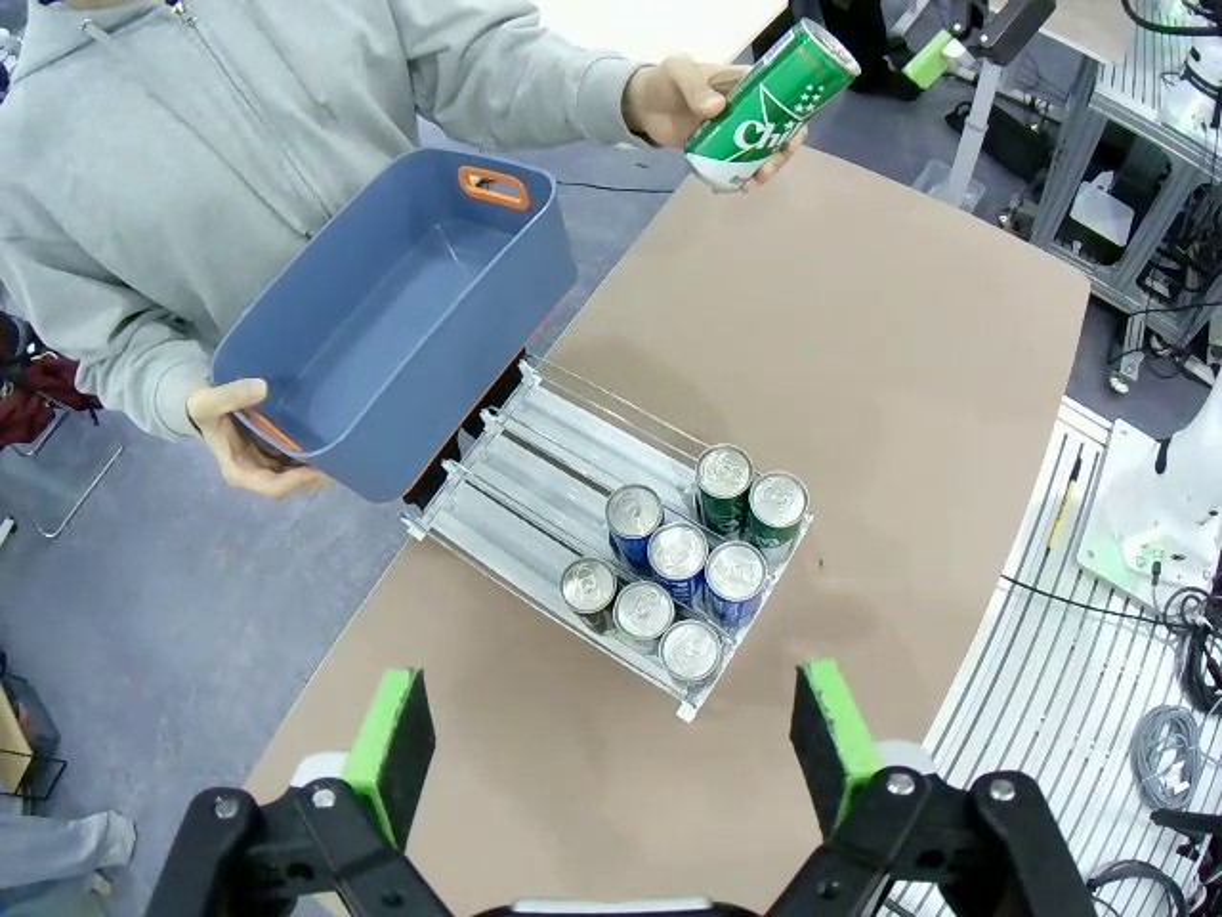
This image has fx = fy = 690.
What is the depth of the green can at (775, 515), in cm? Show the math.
True size ≈ 4.7 cm
Edge pixels: (749, 505), (798, 525)
Size in pixels = sqrt((798 - 749)^2 + (525 - 505)^2) = 53 px
Depth = focal length * true size / size in pixels = 690 * 4.7 / 53 = 61.2 cm
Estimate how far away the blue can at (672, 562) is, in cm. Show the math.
True size ≈ 4.5 cm
Edge pixels: (650, 559), (703, 567)
Size in pixels = sqrt((703 - 650)^2 + (567 - 559)^2) = 54 px
Depth = focal length * true size / size in pixels = 690 * 4.5 / 54 = 57.5 cm
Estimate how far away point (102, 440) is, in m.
2.053
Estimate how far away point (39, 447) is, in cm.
209.1
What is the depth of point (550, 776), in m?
0.645
